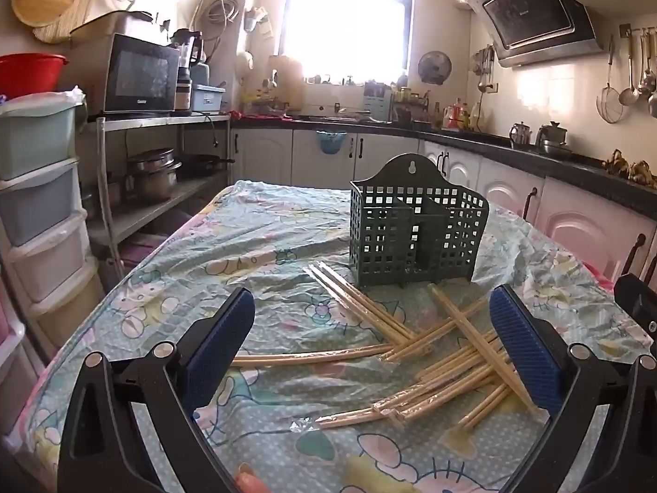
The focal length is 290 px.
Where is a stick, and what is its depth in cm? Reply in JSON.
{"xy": [496, 361], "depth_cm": 22.9}
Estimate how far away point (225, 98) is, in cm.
182.8
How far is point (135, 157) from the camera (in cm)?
92.6
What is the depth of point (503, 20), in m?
1.32
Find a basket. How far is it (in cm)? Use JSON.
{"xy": [415, 226], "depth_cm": 36.2}
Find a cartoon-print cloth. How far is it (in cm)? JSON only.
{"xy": [257, 237], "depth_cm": 45.8}
